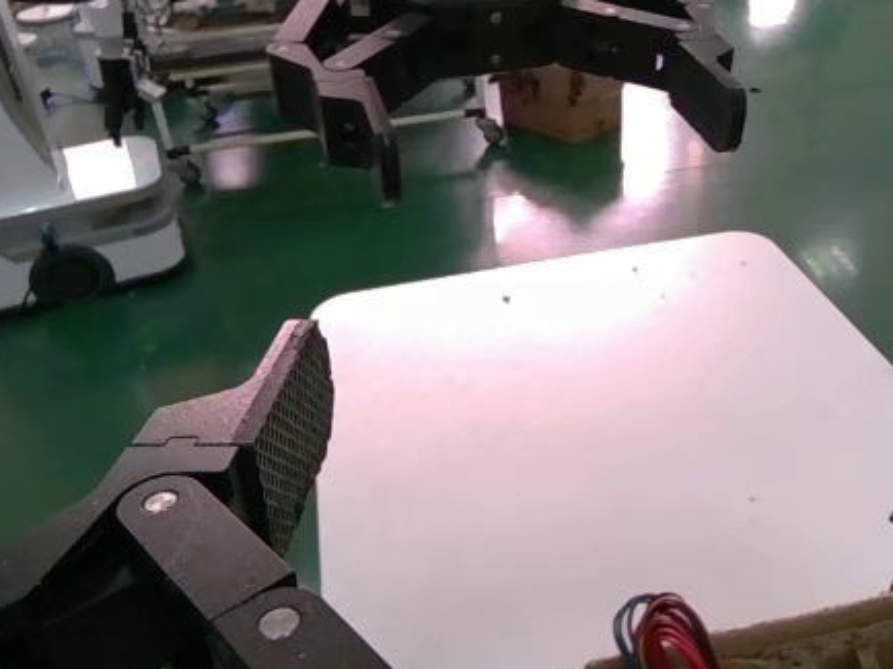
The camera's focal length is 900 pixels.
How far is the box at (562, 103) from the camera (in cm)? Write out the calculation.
Actual span ≈ 44.5 cm
Edge pixels: (501, 103), (620, 103)
Apparent span = 620 - 501 = 119 px
Depth = focal length × actual span / apparent span = 900 × 44.5 / 119 = 336.6 cm
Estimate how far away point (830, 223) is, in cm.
263.6
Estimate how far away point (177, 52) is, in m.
3.115
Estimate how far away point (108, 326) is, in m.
2.316
